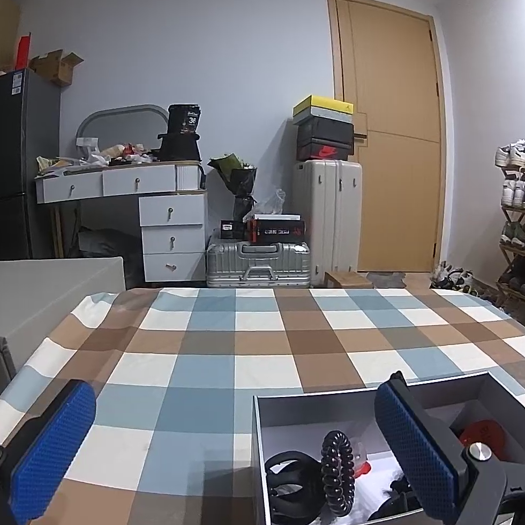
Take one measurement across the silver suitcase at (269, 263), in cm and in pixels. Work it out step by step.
Actual span ≈ 46.9 cm
Opposite edges: (207, 263), (310, 263)
Span in pixels = 310 - 207 = 103 px
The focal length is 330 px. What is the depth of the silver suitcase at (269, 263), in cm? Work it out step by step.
Depth = focal length × actual span / span in pixels = 330 × 46.9 / 103 = 150.3 cm
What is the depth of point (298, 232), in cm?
145.9
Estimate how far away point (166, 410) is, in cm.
26.8
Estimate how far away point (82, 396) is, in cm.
9.6
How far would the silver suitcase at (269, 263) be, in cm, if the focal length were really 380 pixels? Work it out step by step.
Depth = focal length × actual span / span in pixels = 380 × 46.9 / 103 = 173.0 cm
